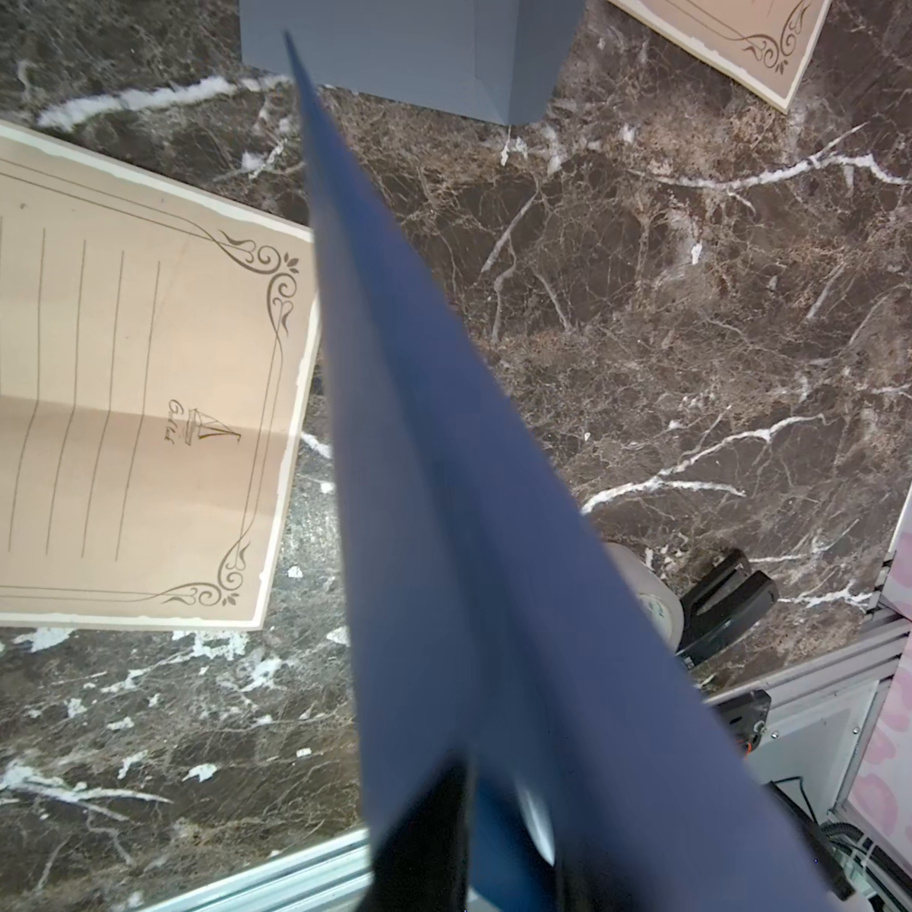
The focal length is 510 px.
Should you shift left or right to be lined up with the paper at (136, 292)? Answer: Easy: left.
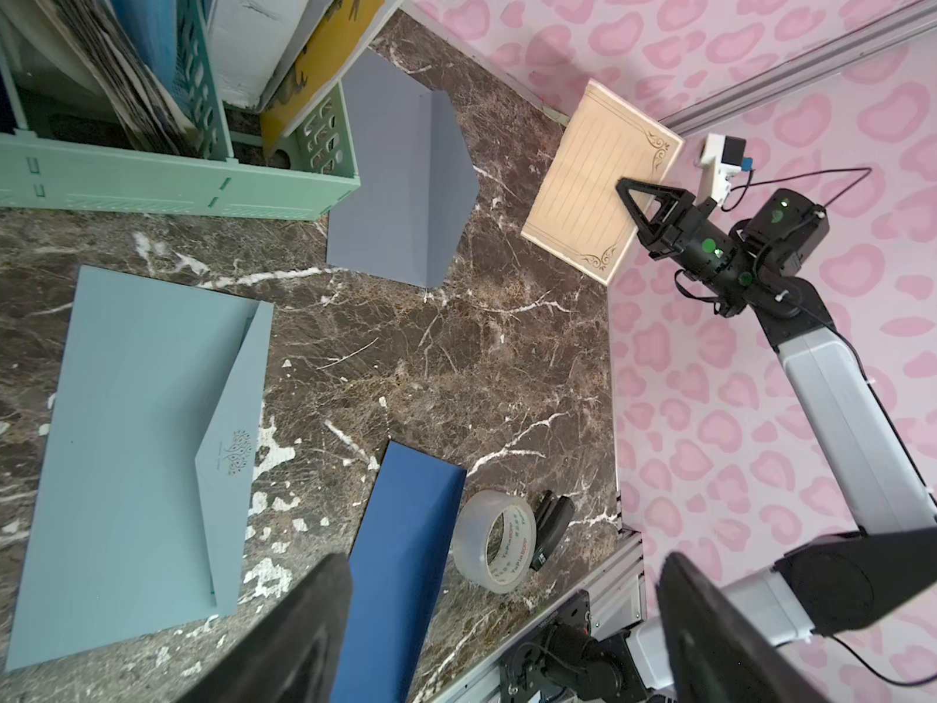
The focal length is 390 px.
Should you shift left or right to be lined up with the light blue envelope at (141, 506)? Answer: Easy: left.
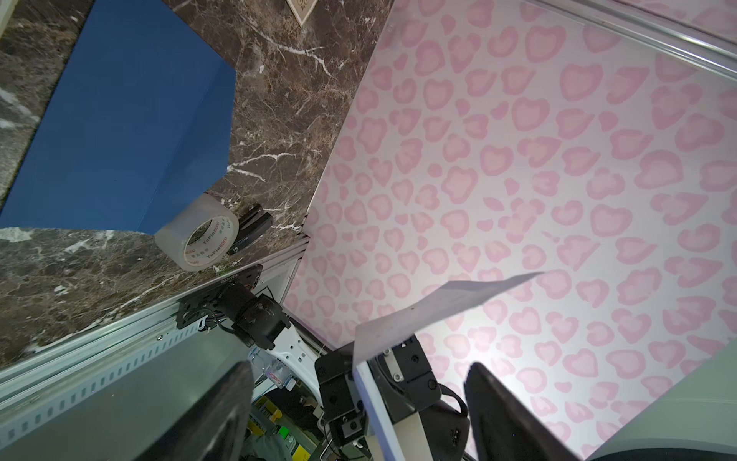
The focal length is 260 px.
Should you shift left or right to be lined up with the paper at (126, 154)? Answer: Easy: left.
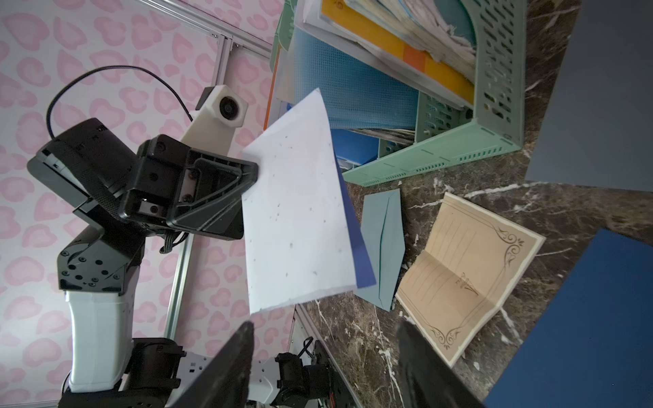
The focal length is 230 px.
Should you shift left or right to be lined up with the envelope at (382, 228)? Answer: Easy: right.
